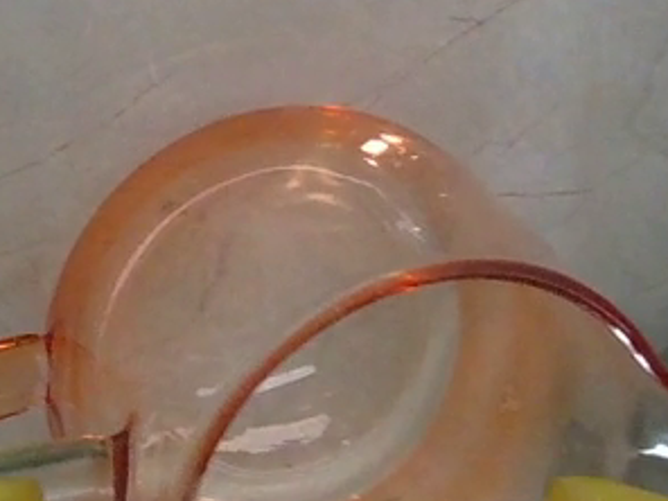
Report the depth value at the spot at (396, 28). I need it in centimeters.
Answer:
Around 19.4 cm.
Please report the distance between the lens and the spot at (253, 346). I need it in centimeters.
Answer:
Somewhere near 19.5 cm.
What depth does the camera see the spot at (204, 389) at in centimeters?
Answer:
About 18.8 cm.
How far from the camera would you say the spot at (407, 75) is in centimeters?
Answer:
That's 19.8 cm.
What's the as-the-crow-flies distance from the spot at (204, 389) to the spot at (244, 391) in centimeters?
Answer:
Straight line: 0.9 cm.
Give the 3D distance separating the spot at (407, 75) and the spot at (549, 143). I need it in centimeters.
Answer:
It's about 4.0 cm.
